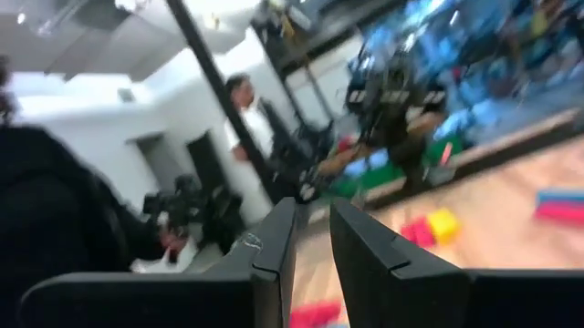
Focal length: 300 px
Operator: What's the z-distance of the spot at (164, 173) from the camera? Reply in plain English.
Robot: The camera sees the spot at (164, 173) at a depth of 13.6 ft.
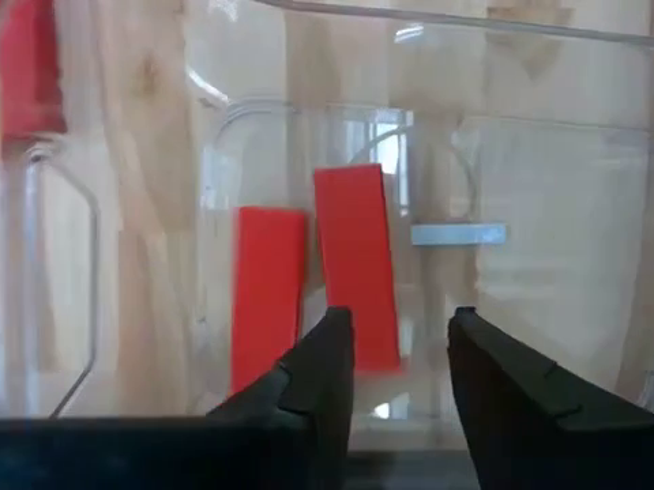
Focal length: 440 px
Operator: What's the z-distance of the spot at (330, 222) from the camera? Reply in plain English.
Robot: The camera sees the spot at (330, 222) at a depth of 0.6 ft.
